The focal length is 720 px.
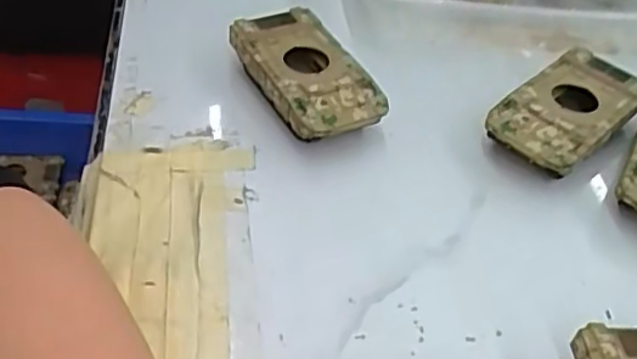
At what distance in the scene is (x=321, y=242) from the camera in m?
0.32

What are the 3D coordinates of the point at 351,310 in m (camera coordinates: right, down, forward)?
(0.014, 0.055, 0.302)

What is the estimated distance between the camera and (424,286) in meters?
0.32

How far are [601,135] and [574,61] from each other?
0.06 meters

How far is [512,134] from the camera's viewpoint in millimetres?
364

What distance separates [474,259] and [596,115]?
0.11 metres

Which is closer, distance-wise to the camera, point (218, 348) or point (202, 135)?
point (218, 348)

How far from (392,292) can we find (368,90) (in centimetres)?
11.3

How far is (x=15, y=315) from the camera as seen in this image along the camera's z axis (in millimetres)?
222

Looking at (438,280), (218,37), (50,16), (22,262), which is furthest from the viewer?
(50,16)

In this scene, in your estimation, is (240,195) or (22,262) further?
(240,195)

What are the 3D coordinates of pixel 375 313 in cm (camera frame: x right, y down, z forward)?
(2.4, 5.6, 30.3)

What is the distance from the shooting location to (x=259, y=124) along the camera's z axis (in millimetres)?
374

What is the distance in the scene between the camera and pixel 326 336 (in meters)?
0.29

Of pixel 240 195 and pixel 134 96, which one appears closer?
pixel 240 195

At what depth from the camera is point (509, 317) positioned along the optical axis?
30.9 cm

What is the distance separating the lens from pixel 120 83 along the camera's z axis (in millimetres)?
390

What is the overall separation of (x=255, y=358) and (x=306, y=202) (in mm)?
86

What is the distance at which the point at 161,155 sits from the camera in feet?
1.16

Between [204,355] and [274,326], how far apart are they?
3.0 cm

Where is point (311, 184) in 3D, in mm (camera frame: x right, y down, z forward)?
(-3, 2, 353)

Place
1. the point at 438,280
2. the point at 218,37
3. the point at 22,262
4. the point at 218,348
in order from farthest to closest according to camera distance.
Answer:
the point at 218,37 → the point at 438,280 → the point at 218,348 → the point at 22,262

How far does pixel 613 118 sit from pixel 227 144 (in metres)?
0.20
